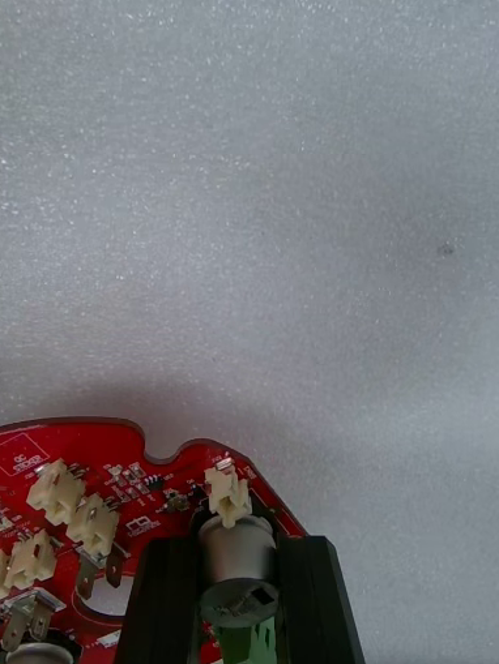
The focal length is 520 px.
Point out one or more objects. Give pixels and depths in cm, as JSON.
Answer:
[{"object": "red circuit board", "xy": [58, 493], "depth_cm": 9.8}]

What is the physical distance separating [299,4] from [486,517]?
5.24 inches

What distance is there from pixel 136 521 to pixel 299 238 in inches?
2.73

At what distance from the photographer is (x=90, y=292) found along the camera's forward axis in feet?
0.359

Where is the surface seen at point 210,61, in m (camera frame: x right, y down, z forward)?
(-0.007, -0.049, 0.091)

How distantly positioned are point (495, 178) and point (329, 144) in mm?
35

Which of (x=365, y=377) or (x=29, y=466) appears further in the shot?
(x=365, y=377)

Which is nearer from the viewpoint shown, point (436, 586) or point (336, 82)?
point (336, 82)

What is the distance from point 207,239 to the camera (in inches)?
4.16

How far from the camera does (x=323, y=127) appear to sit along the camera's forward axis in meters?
0.097

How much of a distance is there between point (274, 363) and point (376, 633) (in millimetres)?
101

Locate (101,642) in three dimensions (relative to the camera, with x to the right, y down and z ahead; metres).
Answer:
(-0.035, 0.074, 0.123)

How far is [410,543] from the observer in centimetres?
14.5

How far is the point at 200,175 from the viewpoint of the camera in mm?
100

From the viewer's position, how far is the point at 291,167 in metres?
0.100

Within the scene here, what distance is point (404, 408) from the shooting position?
0.126 m

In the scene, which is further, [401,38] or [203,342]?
[203,342]

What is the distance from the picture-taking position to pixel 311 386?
122mm
